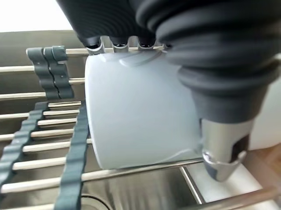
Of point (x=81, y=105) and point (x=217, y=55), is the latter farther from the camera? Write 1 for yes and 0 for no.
0

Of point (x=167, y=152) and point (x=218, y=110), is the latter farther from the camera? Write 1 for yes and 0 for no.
0

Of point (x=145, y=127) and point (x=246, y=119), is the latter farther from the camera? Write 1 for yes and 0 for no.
0

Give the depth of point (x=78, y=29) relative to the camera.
Around 8.1cm.

